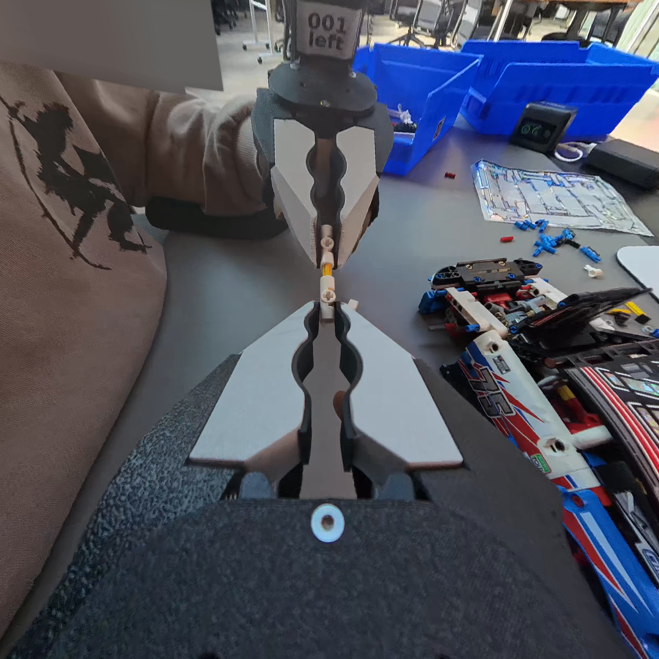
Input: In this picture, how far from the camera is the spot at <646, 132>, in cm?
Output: 248 centimeters
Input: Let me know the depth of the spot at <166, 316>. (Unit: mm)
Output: 257 millimeters
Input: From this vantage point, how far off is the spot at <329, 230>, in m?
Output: 0.15 meters
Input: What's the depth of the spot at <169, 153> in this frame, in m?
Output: 0.28 meters
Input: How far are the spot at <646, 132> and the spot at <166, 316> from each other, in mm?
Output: 4127 millimeters
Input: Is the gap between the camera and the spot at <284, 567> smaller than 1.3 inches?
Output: no
